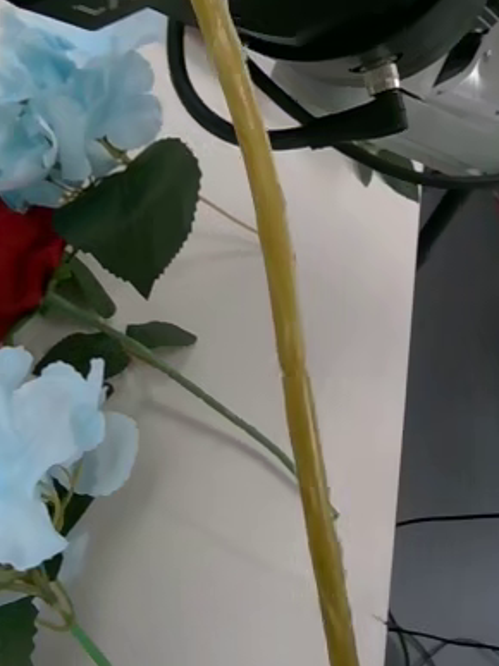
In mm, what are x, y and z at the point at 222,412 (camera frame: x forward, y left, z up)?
(443, 17, -52)

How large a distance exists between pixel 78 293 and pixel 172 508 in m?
0.139

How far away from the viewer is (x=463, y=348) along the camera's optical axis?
6.690 feet

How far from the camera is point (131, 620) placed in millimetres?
353

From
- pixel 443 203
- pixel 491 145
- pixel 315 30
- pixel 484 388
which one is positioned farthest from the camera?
pixel 484 388

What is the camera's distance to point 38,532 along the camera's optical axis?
0.222 m

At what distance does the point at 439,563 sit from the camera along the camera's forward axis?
158.4 centimetres

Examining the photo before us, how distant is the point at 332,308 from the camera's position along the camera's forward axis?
22.40 inches

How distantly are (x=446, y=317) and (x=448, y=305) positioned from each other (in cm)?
5.7

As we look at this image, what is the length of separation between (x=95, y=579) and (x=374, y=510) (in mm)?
221

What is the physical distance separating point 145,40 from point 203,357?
205 mm

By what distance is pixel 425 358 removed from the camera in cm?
190.4

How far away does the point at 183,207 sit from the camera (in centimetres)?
36.4

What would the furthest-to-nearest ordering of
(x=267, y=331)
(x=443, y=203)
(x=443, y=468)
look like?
(x=443, y=468)
(x=443, y=203)
(x=267, y=331)

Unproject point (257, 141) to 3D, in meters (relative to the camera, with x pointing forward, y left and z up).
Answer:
(0.088, -0.001, 0.025)

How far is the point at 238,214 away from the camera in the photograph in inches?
21.67

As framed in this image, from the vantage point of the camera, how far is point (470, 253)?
92.47 inches

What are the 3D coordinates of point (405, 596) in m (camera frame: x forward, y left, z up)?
(1.484, -0.343, -0.581)

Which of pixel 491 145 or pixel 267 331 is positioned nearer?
pixel 491 145

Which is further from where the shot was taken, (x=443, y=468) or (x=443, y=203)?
(x=443, y=468)

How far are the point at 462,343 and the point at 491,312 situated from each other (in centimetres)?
26.1

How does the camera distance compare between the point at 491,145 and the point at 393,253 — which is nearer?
the point at 491,145

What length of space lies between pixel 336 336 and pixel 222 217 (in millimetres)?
133
